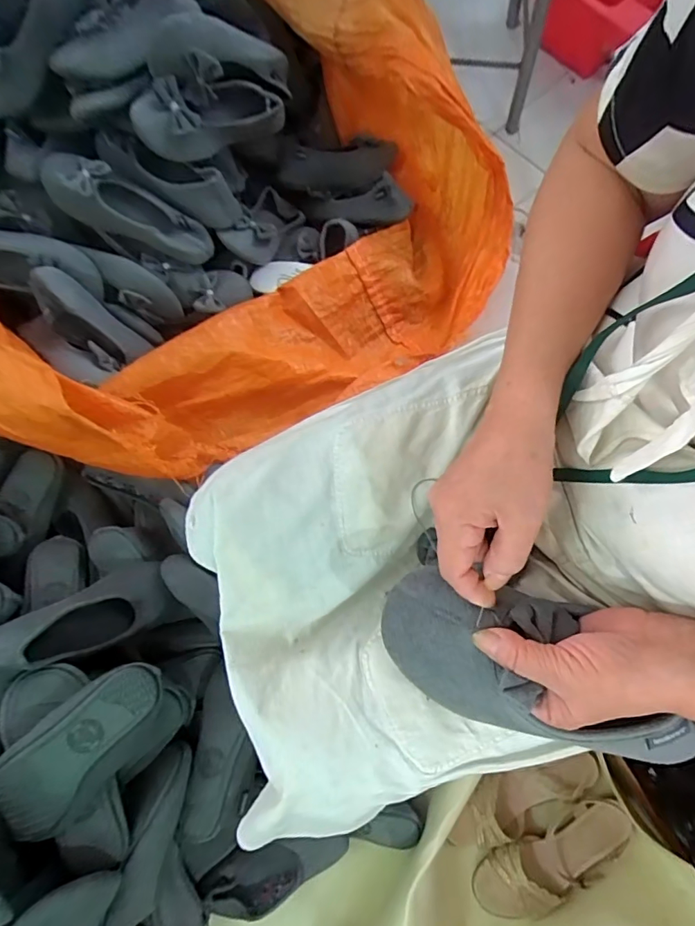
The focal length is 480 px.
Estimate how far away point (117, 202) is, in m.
0.75
